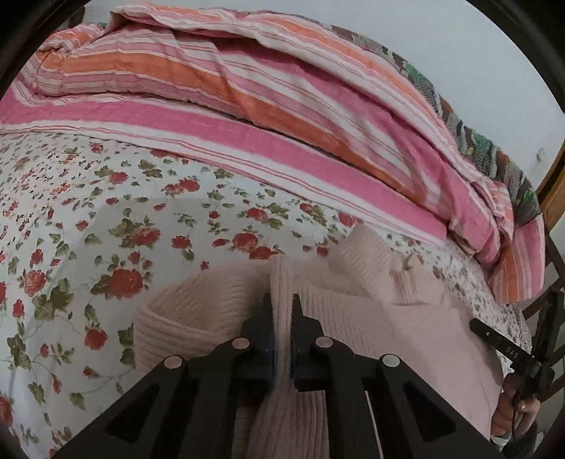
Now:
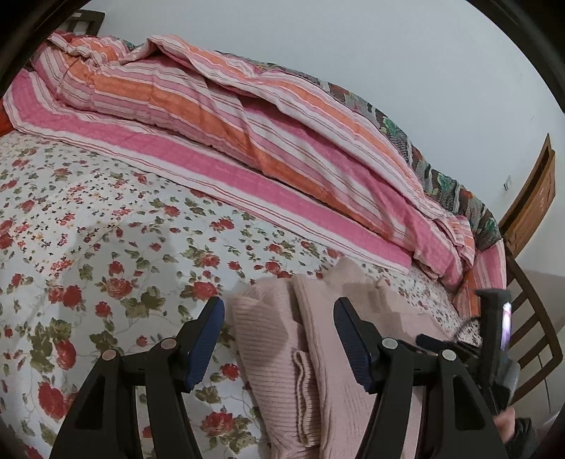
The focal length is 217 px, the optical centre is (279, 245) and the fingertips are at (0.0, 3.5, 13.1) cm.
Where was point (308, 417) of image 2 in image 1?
out of view
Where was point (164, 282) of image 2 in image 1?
[78, 272]
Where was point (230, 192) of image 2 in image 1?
[204, 146]
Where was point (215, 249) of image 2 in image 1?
[158, 220]
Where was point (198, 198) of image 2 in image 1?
[158, 159]
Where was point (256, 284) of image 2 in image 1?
[208, 269]
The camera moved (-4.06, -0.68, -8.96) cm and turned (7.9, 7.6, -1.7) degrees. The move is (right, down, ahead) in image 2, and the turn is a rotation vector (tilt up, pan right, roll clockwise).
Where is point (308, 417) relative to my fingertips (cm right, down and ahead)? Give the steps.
Same point in image 1: out of view, so can't triangulate
Estimated depth ≈ 11.5 cm
Right of the camera ≈ 2.1 cm
Down from the camera ≈ 11.9 cm
Offset = (right, down, depth) − fingertips = (2.1, 11.9, 11.5) − (0.0, 3.5, 13.1) = (2.1, 8.4, -1.6) cm
Between the fingers? no
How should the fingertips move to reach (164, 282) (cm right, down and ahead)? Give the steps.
Same point in image 1: (78, 272)
Lens distortion: too large to triangulate
Estimated depth ≈ 16.0 cm
Right of the camera ≈ -9.5 cm
Down from the camera ≈ 3.0 cm
Offset = (right, down, depth) − fingertips = (-9.5, 3.0, 16.0) − (0.0, 3.5, 13.1) = (-9.5, -0.5, 2.9) cm
Between the fingers? no
